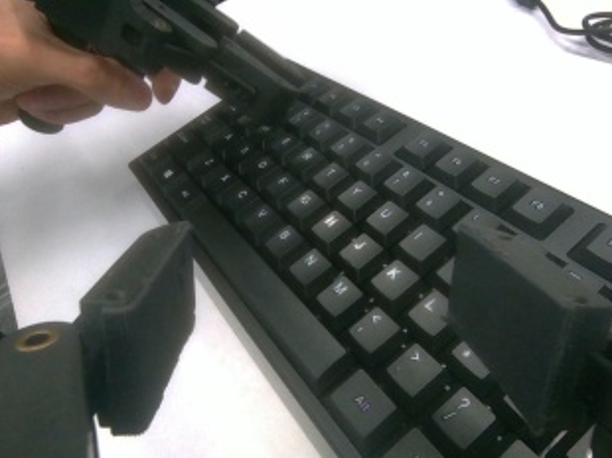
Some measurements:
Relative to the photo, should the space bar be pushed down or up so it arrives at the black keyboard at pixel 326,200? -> up
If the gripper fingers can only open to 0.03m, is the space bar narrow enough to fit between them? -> yep
